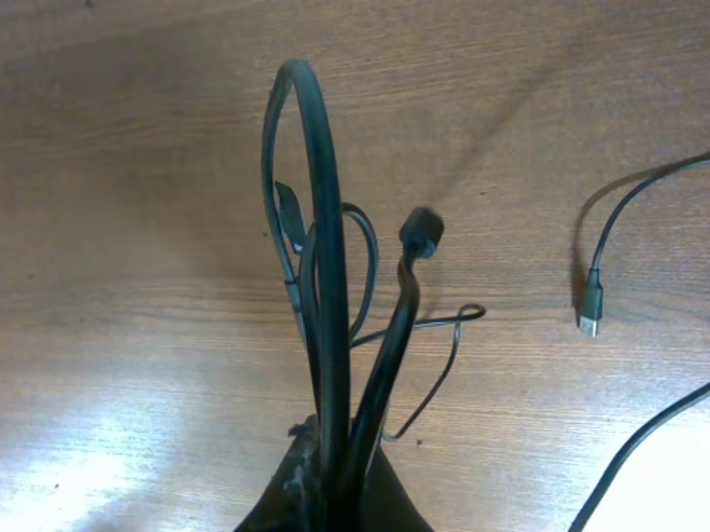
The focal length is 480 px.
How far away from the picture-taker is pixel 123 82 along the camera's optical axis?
0.440 metres

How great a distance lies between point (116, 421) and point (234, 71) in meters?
0.356

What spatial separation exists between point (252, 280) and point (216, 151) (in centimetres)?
11.8

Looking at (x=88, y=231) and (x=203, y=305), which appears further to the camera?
(x=88, y=231)

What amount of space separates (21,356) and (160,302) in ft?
0.624

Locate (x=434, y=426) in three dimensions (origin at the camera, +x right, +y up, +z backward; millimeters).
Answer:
(64, -129, -388)

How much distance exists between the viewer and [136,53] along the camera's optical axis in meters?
0.435

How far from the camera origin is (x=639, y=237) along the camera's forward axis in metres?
0.340

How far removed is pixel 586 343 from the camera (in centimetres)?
35.4

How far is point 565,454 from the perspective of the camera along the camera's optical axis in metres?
0.364

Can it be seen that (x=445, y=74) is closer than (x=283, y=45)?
Yes

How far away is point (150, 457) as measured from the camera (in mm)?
464

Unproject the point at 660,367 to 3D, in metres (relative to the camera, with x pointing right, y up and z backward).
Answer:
(0.216, -0.072, -0.343)

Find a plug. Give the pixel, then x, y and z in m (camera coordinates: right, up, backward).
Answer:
(589, 309), at (0.169, -0.031, -0.349)

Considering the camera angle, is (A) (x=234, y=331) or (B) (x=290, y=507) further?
(A) (x=234, y=331)

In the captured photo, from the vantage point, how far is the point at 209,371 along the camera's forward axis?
1.440 ft

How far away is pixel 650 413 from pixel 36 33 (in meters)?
0.637

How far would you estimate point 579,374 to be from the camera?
357 millimetres
